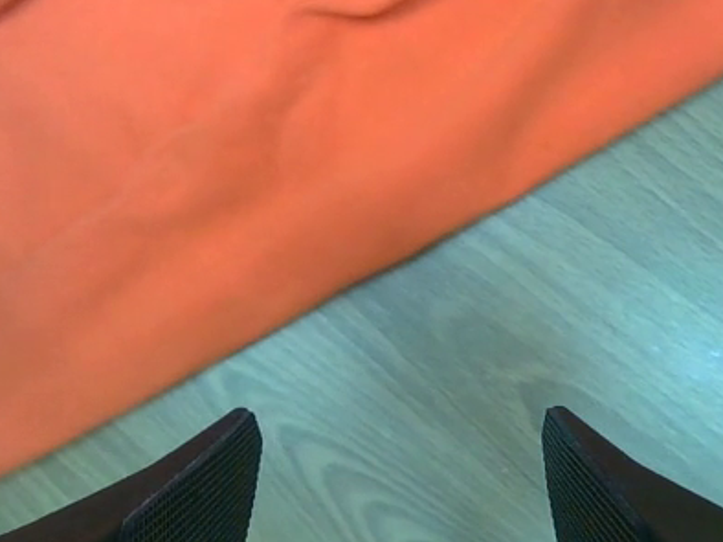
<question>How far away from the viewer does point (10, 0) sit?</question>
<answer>29.5 centimetres</answer>
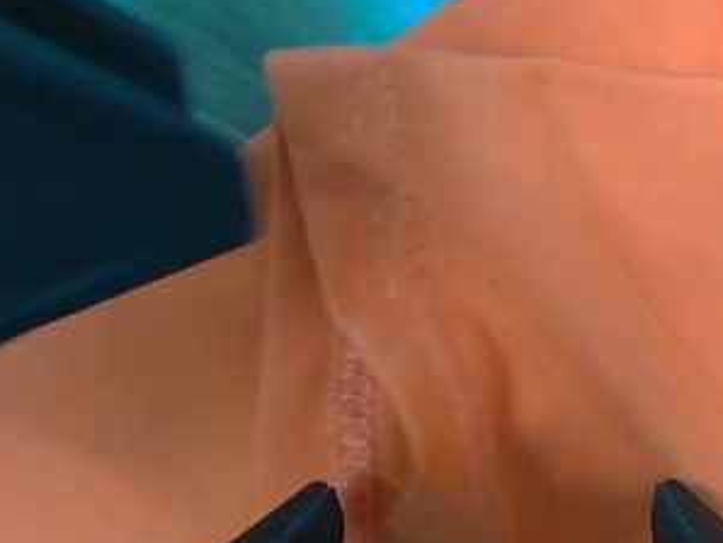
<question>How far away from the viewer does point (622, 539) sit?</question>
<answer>15.7 centimetres</answer>
